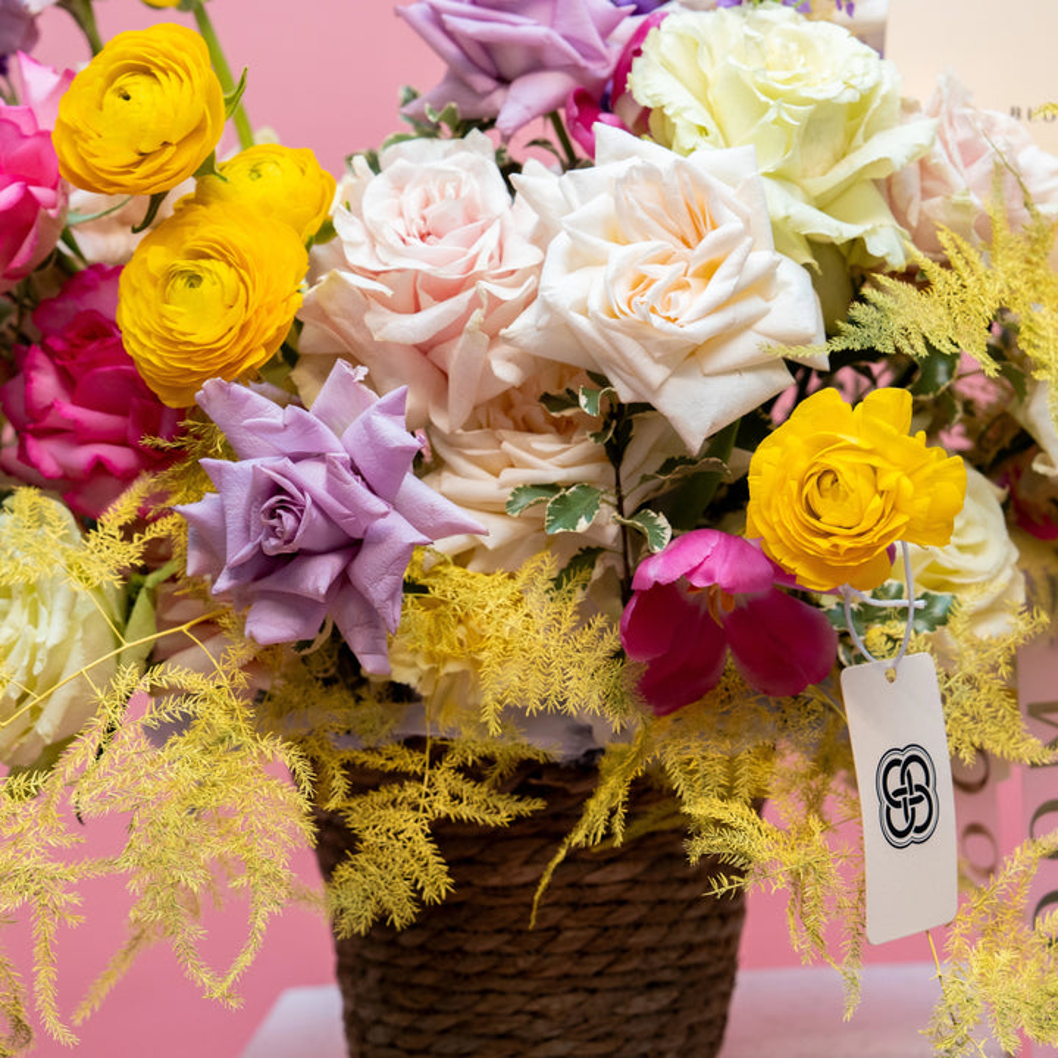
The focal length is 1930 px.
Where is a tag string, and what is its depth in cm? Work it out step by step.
Pixel: (885, 603)
Opposite edges: (866, 657), (907, 545)
Apparent size = sqrt((907 - 866)**2 + (657 - 545)**2) = 119 px
True size ~ 4.0 cm
Depth = focal length * true size / apparent size = 1930 * 4.0 / 119 = 64.9 cm
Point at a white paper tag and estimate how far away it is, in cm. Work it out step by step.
Pixel: (904, 795)
Opposite edges: (889, 663), (916, 930)
Apparent size = sqrt((916 - 889)**2 + (930 - 663)**2) = 268 px
True size ~ 8.8 cm
Depth = focal length * true size / apparent size = 1930 * 8.8 / 268 = 63.4 cm
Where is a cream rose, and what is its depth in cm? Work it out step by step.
Pixel: (666, 279)
Opposite edges: (540, 165), (772, 394)
Apparent size = sqrt((772 - 540)**2 + (394 - 165)**2) = 326 px
True size ~ 10.9 cm
Depth = focal length * true size / apparent size = 1930 * 10.9 / 326 = 64.5 cm
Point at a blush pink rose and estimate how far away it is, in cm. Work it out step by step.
Pixel: (425, 279)
Opposite edges: (410, 423), (448, 141)
Apparent size = sqrt((448 - 410)**2 + (423 - 141)**2) = 285 px
True size ~ 10.2 cm
Depth = focal length * true size / apparent size = 1930 * 10.2 / 285 = 69.1 cm
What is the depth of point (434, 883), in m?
0.688
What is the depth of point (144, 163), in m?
0.661
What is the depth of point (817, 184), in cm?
69.1
